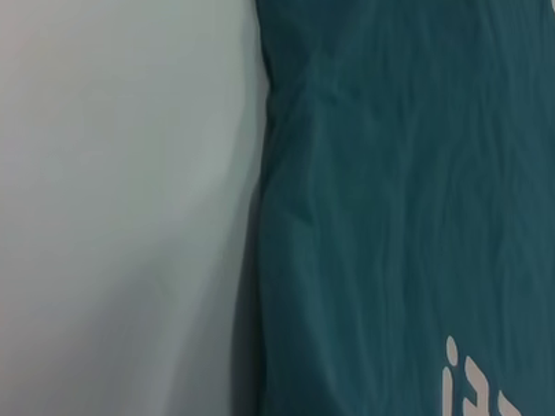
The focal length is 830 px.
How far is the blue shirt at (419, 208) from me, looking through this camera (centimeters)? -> Approx. 37.8 centimeters
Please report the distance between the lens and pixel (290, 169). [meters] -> Approx. 0.278 meters
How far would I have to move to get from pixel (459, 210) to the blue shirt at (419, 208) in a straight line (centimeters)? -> Approx. 5.4 centimeters
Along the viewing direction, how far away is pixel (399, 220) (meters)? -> Approx. 0.352 meters
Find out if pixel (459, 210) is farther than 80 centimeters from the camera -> No
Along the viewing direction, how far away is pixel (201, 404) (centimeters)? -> Approx. 22.2 centimeters
